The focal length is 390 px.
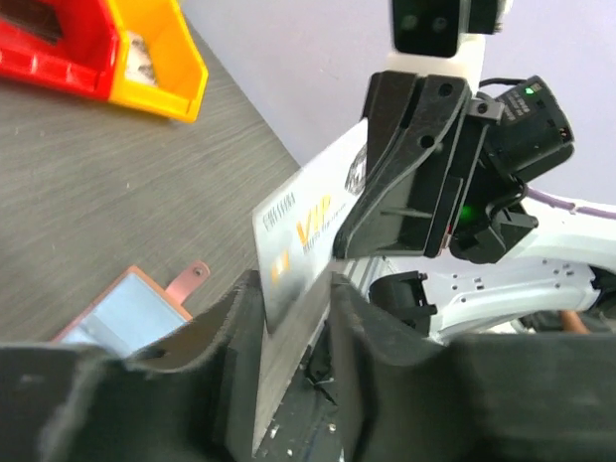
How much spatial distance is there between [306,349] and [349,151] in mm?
398

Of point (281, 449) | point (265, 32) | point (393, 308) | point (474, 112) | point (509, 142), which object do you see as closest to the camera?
point (474, 112)

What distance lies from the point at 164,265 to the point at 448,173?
29.9cm

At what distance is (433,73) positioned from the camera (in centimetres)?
22.9

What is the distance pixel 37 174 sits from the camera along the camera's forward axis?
0.348 m

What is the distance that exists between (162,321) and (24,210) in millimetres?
150

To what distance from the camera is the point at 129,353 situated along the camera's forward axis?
326 millimetres

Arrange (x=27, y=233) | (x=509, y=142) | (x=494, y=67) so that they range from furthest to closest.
(x=494, y=67) → (x=27, y=233) → (x=509, y=142)

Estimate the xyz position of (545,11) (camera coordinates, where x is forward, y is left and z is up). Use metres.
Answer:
(0.554, -0.339, 0.313)

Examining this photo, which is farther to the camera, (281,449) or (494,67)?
(494,67)

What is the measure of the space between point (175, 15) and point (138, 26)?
57 millimetres

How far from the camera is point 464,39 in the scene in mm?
229

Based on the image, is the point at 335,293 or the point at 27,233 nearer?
the point at 335,293

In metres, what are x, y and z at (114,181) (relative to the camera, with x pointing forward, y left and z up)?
(0.409, 0.204, 0.052)

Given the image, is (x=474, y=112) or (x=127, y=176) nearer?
(x=474, y=112)

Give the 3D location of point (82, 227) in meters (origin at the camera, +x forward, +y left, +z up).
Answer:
(0.357, 0.208, 0.004)

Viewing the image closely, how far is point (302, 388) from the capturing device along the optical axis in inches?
18.40

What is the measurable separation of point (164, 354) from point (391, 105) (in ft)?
0.623

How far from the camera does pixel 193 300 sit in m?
0.411

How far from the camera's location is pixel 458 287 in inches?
18.89

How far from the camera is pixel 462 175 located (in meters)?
0.230

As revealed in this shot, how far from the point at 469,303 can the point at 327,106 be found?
1.419 ft

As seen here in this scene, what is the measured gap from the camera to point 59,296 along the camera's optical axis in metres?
0.313
